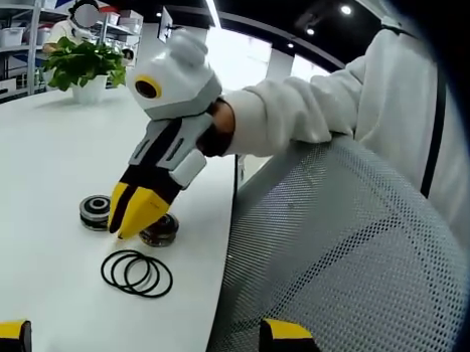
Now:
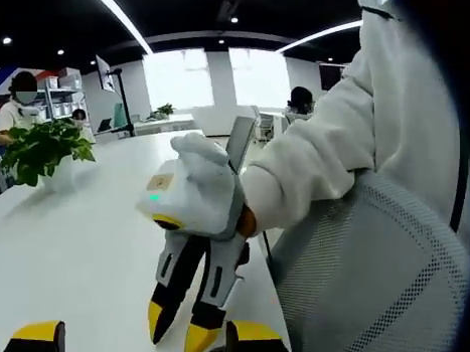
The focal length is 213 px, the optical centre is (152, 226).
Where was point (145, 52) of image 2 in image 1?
[213, 24]
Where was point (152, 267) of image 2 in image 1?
hidden
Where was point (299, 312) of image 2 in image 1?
[249, 237]
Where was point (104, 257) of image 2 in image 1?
[101, 146]
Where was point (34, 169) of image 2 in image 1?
[69, 77]
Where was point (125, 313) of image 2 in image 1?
[99, 178]
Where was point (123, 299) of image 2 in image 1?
[102, 170]
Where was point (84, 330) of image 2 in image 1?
[59, 180]
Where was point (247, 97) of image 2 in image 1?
hidden
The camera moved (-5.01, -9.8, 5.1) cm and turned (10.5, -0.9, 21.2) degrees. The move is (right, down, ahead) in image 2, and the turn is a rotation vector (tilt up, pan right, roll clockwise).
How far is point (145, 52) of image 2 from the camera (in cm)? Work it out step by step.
Same point in image 1: (213, 24)
Lens distortion: too large to triangulate
Estimated depth ≈ 419.1 cm
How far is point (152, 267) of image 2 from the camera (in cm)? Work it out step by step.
Same point in image 1: hidden, so can't triangulate
Estimated depth ≈ 33.3 cm
